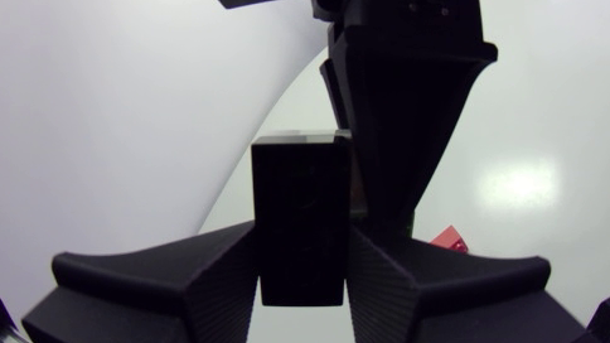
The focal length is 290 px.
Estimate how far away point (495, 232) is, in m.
0.22
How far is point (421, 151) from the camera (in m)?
0.10
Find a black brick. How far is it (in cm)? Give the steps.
Location: (303, 197)
Opposite edges: (256, 222), (347, 219)
Size in the image = √((347 - 256)² + (222 - 219)²) = 91 px
Real size ≈ 2.9 cm
Depth = focal length × real size / size in the image = 290 × 2.9 / 91 = 9.2 cm
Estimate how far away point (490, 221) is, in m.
0.24
